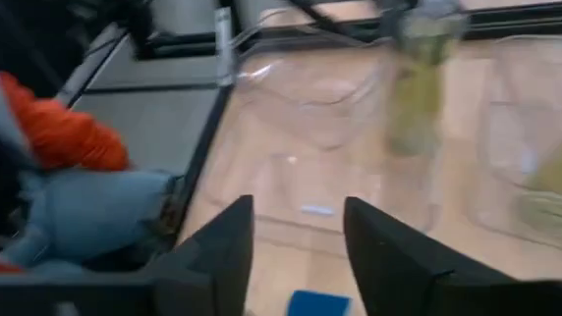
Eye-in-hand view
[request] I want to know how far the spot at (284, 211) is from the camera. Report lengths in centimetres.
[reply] 44.9
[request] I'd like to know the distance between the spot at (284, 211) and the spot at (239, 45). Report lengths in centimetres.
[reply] 39.4
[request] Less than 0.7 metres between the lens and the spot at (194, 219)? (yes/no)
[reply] Yes
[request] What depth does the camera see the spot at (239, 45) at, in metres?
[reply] 0.671
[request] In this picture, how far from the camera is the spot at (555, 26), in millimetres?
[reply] 570
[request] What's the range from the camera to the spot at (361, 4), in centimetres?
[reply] 73.6
